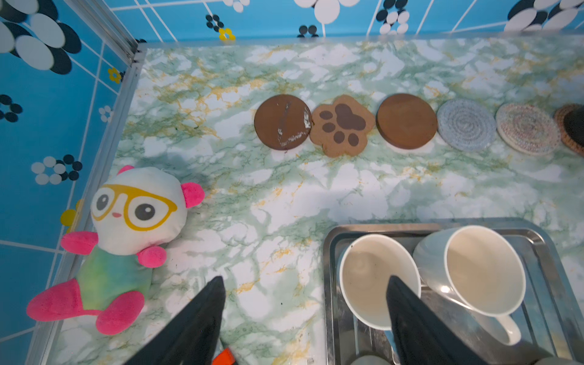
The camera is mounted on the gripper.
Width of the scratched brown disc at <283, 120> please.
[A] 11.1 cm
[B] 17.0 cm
[A] 11.1 cm
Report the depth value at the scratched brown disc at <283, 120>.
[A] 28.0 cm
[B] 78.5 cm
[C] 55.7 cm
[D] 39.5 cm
[D] 39.5 cm
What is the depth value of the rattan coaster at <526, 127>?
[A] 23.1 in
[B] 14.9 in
[B] 14.9 in
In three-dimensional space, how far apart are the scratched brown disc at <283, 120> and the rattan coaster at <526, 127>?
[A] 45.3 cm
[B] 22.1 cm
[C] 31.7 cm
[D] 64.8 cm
[A] 45.3 cm
